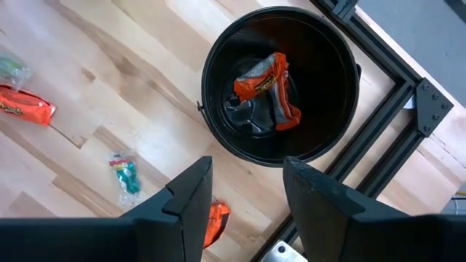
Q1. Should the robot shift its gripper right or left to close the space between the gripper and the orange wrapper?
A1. Left.

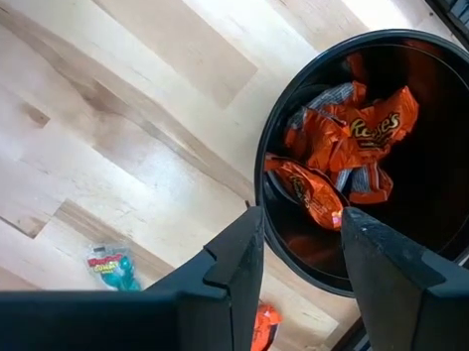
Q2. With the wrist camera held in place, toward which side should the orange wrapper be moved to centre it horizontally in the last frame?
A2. Left.

